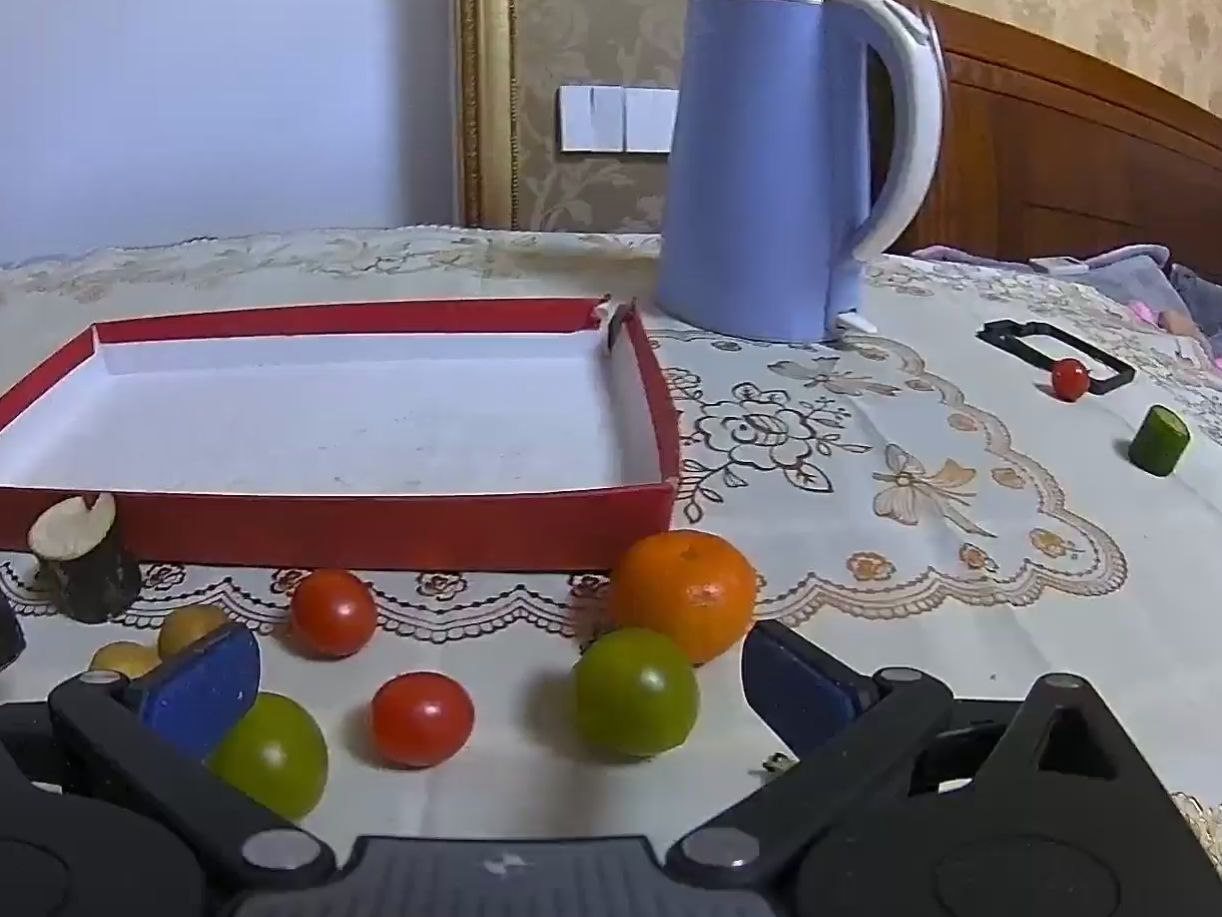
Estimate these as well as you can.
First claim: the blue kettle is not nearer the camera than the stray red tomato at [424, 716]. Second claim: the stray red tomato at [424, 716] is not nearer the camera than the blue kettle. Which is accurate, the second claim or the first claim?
the first claim

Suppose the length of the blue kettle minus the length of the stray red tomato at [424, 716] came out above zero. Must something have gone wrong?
no

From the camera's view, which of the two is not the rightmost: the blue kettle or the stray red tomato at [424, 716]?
the stray red tomato

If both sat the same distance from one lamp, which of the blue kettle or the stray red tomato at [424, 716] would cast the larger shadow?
the blue kettle

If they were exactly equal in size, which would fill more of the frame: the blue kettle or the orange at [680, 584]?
the orange

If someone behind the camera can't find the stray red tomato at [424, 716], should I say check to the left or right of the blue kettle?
left

